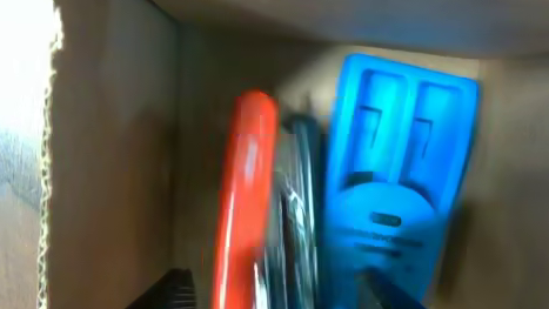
Point (357, 234) or point (33, 266): which one is nearer the camera? Reply in plain English.
Answer:
Of point (33, 266) and point (357, 234), the one nearer the lens is point (357, 234).
For this image, determine the depth of point (124, 33). Reply in plain English.
Answer:
The distance from the camera to point (124, 33) is 9.6 cm.
how far is point (124, 33) from point (357, 234) in real life
Reply in plain English.
Answer:
The Euclidean distance from point (357, 234) to point (124, 33) measures 10.7 cm.
